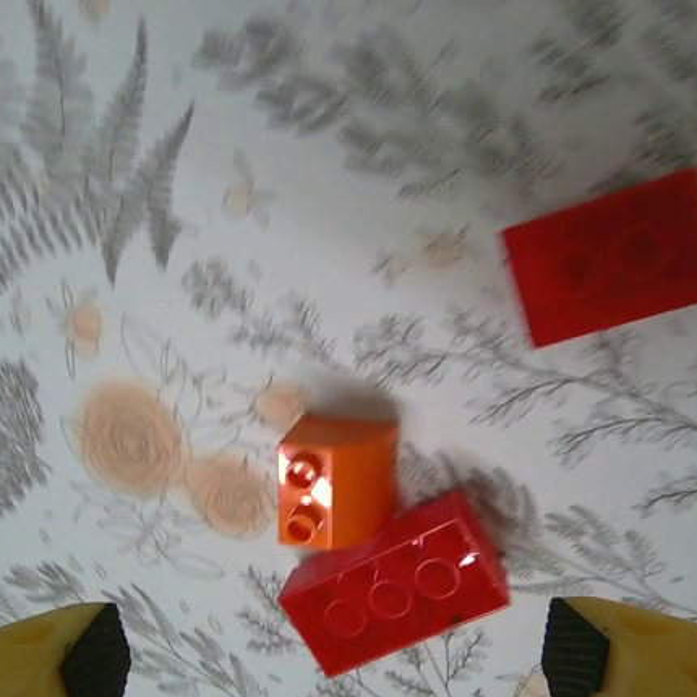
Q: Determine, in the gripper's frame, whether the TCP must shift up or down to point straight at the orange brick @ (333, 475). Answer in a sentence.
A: In gripper coordinates, the vertical direction toward the orange brick @ (333, 475) is down.
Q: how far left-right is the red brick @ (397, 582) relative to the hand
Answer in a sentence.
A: The TCP must translate sideways to align with the red brick @ (397, 582), by 2.0 centimetres to the right.
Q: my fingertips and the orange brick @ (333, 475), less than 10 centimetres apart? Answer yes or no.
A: yes
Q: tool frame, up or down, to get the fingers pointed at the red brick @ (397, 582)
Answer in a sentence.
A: In the gripper's frame, pointing straight at the red brick @ (397, 582) requires the gripper to move down.
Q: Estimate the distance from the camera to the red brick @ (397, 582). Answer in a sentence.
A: The distance from the camera to the red brick @ (397, 582) comes out to 18.7 centimetres.
